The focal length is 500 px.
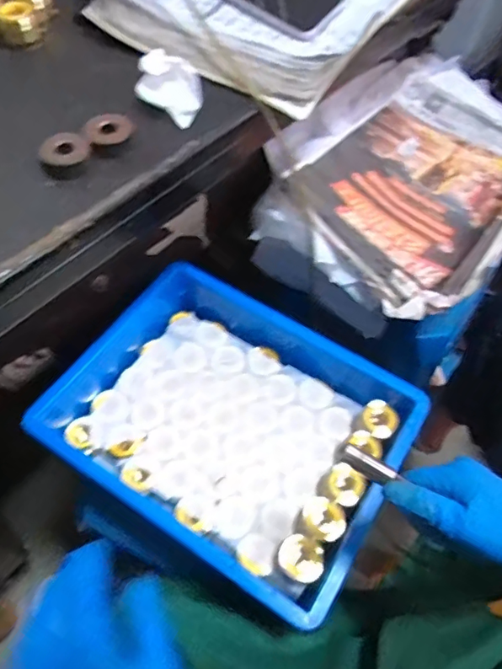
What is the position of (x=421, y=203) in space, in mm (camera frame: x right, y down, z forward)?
(228, -175, 673)

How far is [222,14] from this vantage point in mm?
537

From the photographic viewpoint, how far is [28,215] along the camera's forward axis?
1.330 feet

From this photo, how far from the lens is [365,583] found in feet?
1.728

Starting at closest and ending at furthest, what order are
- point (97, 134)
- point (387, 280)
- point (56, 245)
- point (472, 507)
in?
point (472, 507) < point (56, 245) < point (97, 134) < point (387, 280)

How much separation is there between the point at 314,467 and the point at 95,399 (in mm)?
263

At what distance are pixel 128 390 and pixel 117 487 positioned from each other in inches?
5.37

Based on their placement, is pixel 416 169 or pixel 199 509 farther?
pixel 416 169

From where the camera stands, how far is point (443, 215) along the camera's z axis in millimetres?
665

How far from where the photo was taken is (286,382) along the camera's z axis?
59.9cm

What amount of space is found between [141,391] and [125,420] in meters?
0.039

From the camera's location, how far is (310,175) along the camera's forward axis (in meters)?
0.606

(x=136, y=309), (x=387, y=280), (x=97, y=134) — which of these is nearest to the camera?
(x=97, y=134)

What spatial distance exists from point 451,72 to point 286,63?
42.0 centimetres

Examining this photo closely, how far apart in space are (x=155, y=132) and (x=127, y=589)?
371 mm

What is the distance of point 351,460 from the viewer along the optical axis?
0.358 m

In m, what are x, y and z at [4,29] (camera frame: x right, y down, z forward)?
(-0.242, -0.300, 0.495)

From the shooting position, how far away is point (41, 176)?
0.420 meters

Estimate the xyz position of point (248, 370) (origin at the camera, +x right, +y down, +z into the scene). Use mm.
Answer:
(-4, 43, 607)

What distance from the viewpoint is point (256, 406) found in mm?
584

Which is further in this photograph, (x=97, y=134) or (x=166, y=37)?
(x=166, y=37)

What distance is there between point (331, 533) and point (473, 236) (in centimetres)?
41.0
